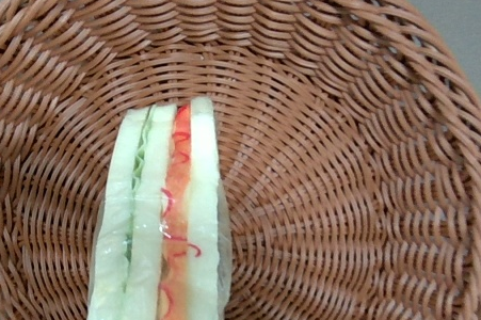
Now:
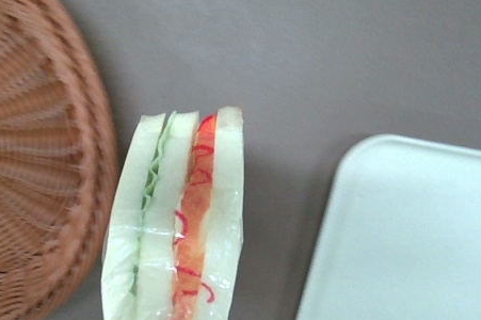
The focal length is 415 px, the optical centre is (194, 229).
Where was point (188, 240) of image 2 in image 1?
moved
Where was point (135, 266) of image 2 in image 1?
moved
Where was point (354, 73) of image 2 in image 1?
out of view
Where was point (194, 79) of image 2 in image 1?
out of view
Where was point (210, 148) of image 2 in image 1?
moved
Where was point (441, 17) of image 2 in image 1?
out of view
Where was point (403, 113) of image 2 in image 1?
out of view
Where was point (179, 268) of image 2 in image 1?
moved
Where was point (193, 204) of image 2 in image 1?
moved
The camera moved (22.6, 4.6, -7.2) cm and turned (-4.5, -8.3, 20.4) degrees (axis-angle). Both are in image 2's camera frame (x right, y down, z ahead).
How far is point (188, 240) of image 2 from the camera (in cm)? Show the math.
Same point in image 1: it moved, so can't triangulate
Estimated depth ≈ 15.0 cm
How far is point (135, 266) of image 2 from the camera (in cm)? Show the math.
Same point in image 1: it moved, so can't triangulate
Estimated depth ≈ 14.9 cm
